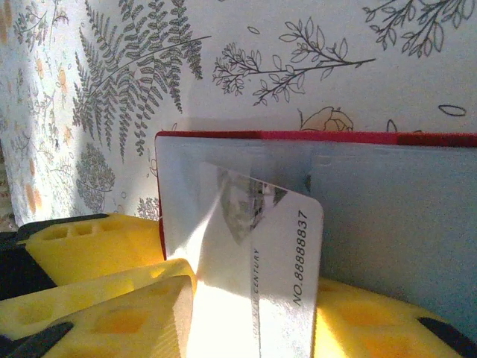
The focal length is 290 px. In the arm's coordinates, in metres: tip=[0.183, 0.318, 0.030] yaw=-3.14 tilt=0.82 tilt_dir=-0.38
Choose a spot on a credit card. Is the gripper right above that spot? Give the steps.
Credit card: at (258, 261)
Where the gripper would land: (244, 289)
Offset right in the image ≈ 0.008 m
Offset up in the image ≈ 0.013 m
Image right, in the arm's axes = (cos(yaw), sin(yaw)) = (cos(-3.14), sin(-3.14)) = (-1.000, -0.002)
Image up, in the arm's axes = (-sin(yaw), cos(yaw)) = (0.002, -1.000)
Move = offset right × image right + offset up × image up = 0.008 × (-1.000, -0.002) + 0.013 × (0.002, -1.000) = (-0.008, -0.013) m
New position = tip + move = (0.183, 0.318) + (-0.008, -0.013) = (0.175, 0.305) m
Distance to move = √((-0.008)² + (-0.013)²) = 0.015 m
Lined up (within 0.02 m)? 0.015 < 0.02, so yes
